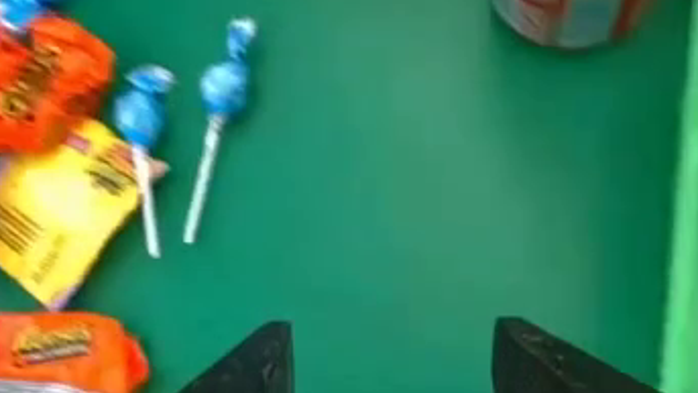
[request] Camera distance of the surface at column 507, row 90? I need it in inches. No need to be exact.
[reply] around 11 in
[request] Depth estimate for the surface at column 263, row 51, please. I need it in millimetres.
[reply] around 299 mm
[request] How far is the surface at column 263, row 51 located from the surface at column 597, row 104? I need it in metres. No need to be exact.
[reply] around 0.14 m
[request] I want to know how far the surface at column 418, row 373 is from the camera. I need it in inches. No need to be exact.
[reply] around 9 in
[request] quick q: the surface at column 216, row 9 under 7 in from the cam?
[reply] no
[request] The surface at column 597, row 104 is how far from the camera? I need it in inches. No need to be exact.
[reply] around 10 in
